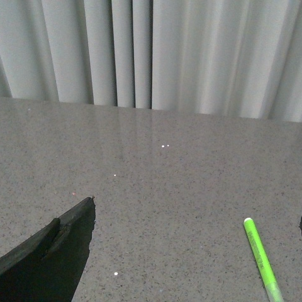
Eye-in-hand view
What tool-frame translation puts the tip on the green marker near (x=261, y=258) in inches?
4.1 in right, 8.0 in down, 5.2 in forward

